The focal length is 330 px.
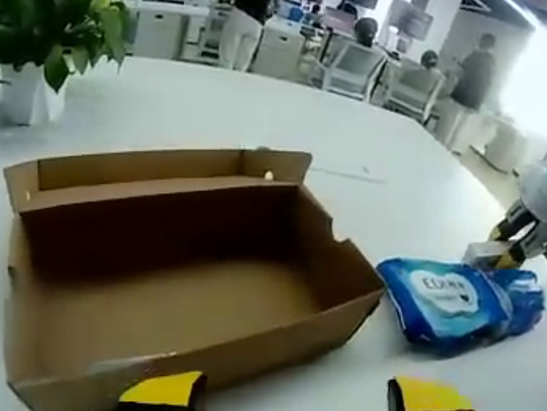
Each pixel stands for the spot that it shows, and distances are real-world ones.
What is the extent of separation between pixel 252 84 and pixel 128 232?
0.740 m

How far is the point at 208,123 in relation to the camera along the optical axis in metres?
0.630

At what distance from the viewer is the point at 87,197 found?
0.889ft

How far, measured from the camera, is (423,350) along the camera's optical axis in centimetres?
32.5

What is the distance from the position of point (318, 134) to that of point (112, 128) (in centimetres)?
43.8

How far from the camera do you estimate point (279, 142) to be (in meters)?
0.643

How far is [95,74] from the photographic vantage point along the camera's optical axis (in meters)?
0.729

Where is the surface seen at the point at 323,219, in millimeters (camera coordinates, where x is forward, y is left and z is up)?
(327, -49, -14)

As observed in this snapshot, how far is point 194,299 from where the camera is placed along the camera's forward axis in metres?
0.310

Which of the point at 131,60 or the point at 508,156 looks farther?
the point at 508,156

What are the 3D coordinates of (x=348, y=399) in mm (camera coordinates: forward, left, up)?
(262, -66, -177)

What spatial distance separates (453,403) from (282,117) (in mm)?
736

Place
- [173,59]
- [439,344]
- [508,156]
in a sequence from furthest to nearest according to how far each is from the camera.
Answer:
[508,156]
[173,59]
[439,344]

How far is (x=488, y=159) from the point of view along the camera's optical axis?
3.547 meters

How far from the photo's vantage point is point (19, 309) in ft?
0.564

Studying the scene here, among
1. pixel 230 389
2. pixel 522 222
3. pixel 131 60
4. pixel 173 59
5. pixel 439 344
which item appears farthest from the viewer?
pixel 173 59

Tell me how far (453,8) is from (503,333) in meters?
5.918

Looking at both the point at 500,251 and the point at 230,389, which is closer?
the point at 230,389

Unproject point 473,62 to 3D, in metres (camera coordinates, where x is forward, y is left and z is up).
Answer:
(2.581, -1.909, 1.431)

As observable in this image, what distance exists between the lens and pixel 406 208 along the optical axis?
1.878ft

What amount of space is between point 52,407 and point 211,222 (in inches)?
9.16

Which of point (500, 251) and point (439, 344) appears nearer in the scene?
point (439, 344)

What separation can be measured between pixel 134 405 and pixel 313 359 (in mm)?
241
